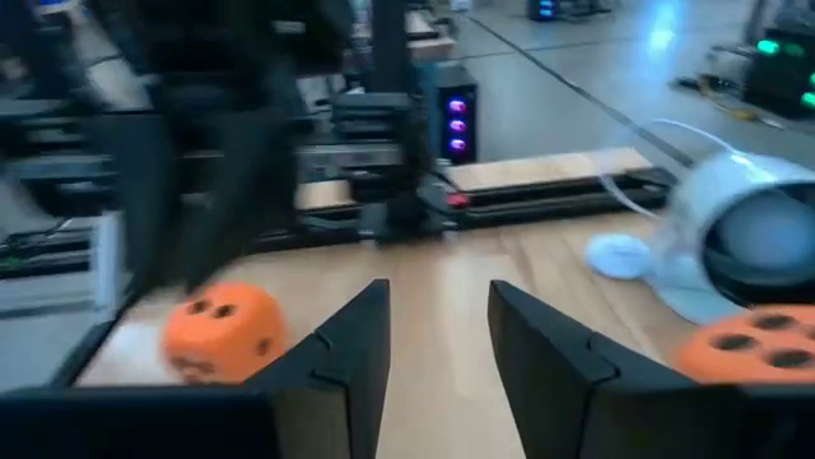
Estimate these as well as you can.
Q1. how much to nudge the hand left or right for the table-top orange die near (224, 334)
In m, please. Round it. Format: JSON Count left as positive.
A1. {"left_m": 0.16}

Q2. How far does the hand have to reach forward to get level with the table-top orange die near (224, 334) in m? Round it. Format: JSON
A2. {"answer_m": 0.19}

